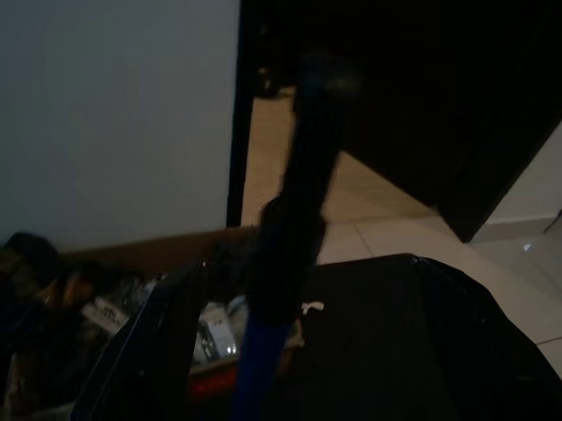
[request] The surface at 69,85: more than 20 cm from the lens or not?
[reply] yes
[request] Is distance camera to the surface at 504,172 smaller than 50 cm?
[reply] no
[request] What is the Euclidean distance between the surface at 69,85 and the surface at 21,186? (Unit: cm)
[reply] 18.3 cm
[request] The surface at 126,163 further away than the surface at 146,51?
[reply] yes
[request] What is the distance between the camera and the surface at 156,81? (Unit: cm)
[reply] 49.3 cm
[request] Give me the direct distance from the surface at 504,172 to the surface at 126,163. (Unit: cm)
[reply] 89.9 cm
[request] What is the true 3D distance from the surface at 156,81 to the surface at 495,268? (Unit: cm)
[reply] 97.1 cm
[request] Seen from the camera, which is farther off, the surface at 495,268 or the surface at 21,186?
[reply] the surface at 495,268
